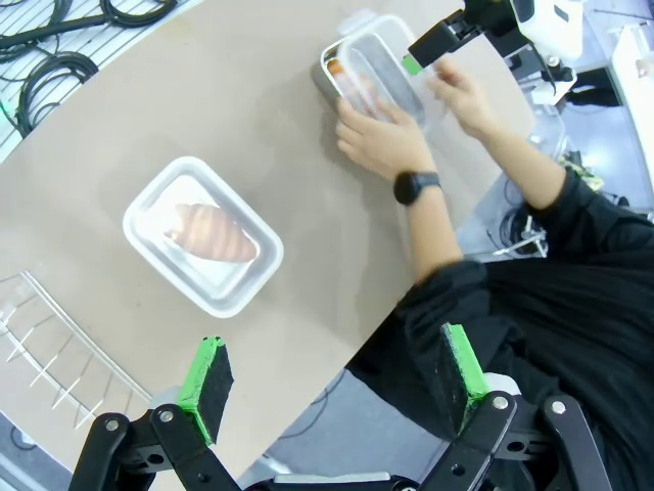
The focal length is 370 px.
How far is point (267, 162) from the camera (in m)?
0.527
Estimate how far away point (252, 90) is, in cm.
51.1
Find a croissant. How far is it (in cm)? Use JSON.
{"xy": [207, 234], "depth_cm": 45.3}
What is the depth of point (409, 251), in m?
0.636
